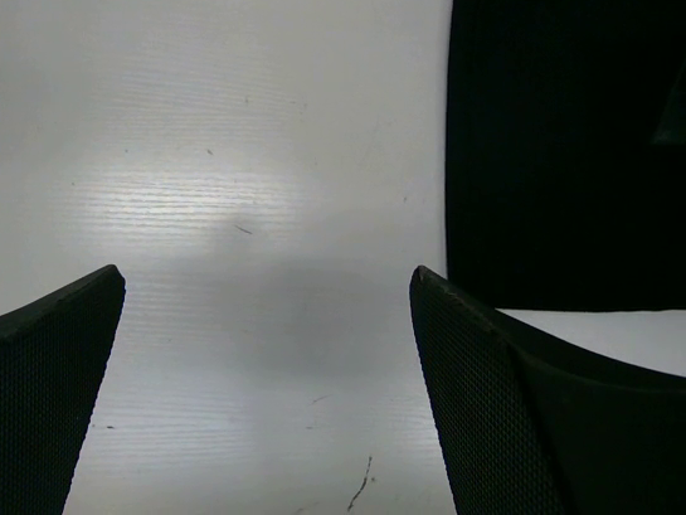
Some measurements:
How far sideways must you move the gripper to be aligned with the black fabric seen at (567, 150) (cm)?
21.1 cm right

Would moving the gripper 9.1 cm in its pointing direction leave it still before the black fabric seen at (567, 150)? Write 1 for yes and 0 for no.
1

